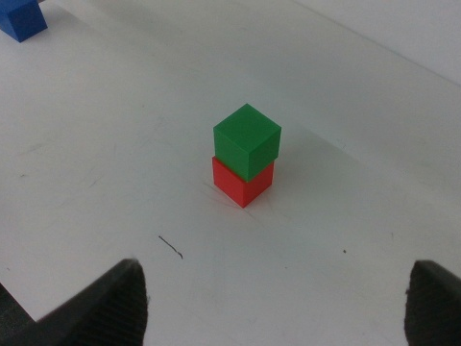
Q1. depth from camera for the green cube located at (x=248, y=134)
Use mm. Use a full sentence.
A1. From the viewpoint of this photo, the green cube located at (x=248, y=134) is 435 mm away.

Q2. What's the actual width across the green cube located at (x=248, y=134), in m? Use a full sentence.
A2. A grasp on the green cube located at (x=248, y=134) requires a jaw opening of about 0.070 m.

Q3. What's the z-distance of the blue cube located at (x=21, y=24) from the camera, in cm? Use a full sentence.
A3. Relative to the camera, the blue cube located at (x=21, y=24) sits at a depth of 64.4 cm.

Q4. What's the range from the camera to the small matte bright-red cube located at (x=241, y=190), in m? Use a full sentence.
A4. The small matte bright-red cube located at (x=241, y=190) lies at roughly 0.484 m from the camera.

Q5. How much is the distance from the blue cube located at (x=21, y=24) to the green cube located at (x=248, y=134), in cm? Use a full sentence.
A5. A string stretched from the blue cube located at (x=21, y=24) to the green cube located at (x=248, y=134) would measure 43.6 cm.

